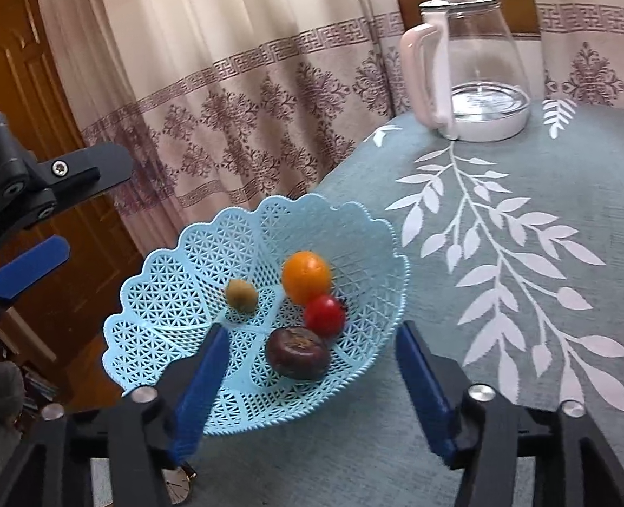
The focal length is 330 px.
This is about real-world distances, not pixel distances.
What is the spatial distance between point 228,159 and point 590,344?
1.02 m

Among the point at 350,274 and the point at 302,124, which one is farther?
the point at 302,124

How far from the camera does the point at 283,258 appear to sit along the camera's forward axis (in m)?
0.30

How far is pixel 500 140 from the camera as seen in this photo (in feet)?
1.20

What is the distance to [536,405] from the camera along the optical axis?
0.15 metres

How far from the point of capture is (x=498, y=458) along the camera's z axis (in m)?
0.05

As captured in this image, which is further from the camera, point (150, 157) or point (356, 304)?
point (150, 157)

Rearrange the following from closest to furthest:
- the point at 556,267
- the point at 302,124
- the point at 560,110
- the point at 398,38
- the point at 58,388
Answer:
the point at 556,267, the point at 560,110, the point at 398,38, the point at 302,124, the point at 58,388

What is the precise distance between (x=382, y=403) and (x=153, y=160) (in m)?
1.38

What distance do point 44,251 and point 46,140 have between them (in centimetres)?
162.2

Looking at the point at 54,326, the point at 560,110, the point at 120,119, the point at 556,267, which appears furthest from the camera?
the point at 54,326

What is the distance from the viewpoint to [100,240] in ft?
4.90

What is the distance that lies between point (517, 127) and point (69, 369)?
2061mm

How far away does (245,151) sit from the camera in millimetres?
823

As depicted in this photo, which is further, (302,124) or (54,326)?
(54,326)

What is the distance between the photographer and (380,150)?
0.41 m

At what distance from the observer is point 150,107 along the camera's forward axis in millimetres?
997

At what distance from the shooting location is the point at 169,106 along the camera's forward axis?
3.359 feet

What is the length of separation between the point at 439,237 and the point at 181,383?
0.807 ft

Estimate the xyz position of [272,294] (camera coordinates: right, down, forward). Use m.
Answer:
(-0.033, 0.035, 0.280)

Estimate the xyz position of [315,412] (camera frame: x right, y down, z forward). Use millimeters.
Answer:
(2, 99, 191)

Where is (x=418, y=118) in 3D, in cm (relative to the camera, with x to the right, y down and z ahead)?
(13.3, -16.8, 38.0)

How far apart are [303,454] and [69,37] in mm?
1562
